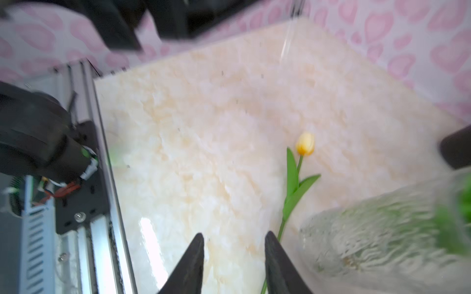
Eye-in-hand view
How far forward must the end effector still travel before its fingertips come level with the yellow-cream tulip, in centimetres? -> 21.0cm.
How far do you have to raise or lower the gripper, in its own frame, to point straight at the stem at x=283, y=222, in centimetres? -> 13.1cm down.
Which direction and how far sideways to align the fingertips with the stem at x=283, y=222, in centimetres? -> 8.2cm to the right.
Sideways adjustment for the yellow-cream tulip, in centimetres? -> 13.4cm to the right.
